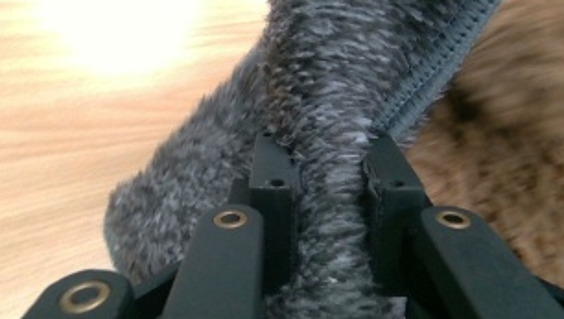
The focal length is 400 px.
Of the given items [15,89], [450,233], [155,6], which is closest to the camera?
[450,233]

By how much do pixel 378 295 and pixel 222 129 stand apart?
74mm

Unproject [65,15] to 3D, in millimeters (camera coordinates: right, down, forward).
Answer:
(-140, -93, 262)

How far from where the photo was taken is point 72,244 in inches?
7.01

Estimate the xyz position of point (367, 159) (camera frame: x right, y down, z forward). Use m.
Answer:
(0.020, 0.000, 0.094)

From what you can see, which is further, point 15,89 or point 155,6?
point 155,6

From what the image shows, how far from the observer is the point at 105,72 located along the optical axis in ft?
0.793

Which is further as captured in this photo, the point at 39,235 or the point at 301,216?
the point at 39,235

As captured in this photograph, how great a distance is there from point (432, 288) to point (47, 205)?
0.177 metres

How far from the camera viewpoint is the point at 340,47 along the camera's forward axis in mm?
100

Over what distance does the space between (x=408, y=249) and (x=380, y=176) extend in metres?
0.016

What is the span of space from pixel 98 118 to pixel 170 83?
0.162ft

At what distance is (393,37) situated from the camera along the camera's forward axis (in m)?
0.102

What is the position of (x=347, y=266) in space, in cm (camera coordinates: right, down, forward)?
(1.4, 2.3, 8.6)

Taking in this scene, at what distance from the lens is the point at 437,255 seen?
0.215ft

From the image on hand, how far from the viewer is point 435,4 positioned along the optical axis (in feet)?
0.330

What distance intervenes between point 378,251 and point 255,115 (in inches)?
2.36

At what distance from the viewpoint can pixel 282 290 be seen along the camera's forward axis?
0.087 metres

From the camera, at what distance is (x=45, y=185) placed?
191 millimetres

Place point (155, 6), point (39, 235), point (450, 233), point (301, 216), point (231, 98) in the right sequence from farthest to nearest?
point (155, 6) > point (39, 235) > point (231, 98) > point (301, 216) > point (450, 233)

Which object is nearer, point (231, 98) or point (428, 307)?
point (428, 307)

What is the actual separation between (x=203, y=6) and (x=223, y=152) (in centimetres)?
21.6

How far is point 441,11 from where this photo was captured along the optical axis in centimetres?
10.1
